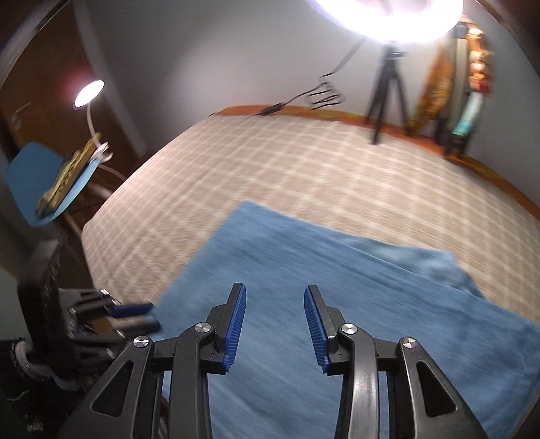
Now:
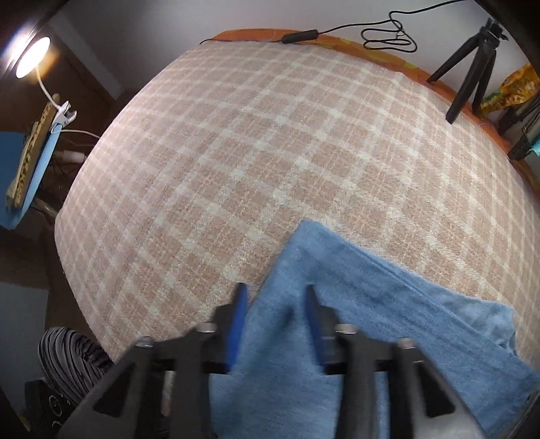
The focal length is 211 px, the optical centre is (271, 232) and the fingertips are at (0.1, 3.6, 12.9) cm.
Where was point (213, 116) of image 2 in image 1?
[208, 161]
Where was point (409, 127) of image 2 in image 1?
[330, 152]
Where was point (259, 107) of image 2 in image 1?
[236, 155]
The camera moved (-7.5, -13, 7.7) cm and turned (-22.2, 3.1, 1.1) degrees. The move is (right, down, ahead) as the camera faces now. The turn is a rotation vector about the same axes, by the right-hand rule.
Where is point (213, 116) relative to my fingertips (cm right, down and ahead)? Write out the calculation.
Same point in image 1: (208, 161)
Lens distortion: too large to triangulate
Depth by eye ≈ 21.9 cm
Right of the camera ≈ -7.0 cm
Down from the camera ≈ -14.1 cm
Offset = (right, down, depth) − fingertips = (-7.0, -14.1, 21.9) − (0.1, 3.6, 12.9) = (-7.1, -17.7, 9.0) cm
Is that point where the fingertips would close? no
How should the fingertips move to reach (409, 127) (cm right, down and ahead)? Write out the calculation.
Same point in image 1: (330, 152)
Lens distortion: too large to triangulate
Depth by eye ≈ 17.7 cm
Right of the camera ≈ 15.6 cm
Down from the camera ≈ -12.0 cm
Offset = (right, down, depth) − fingertips = (15.6, -12.0, 17.7) − (0.1, 3.6, 12.9) = (15.5, -15.6, 4.8) cm
Is that point where the fingertips would close? no
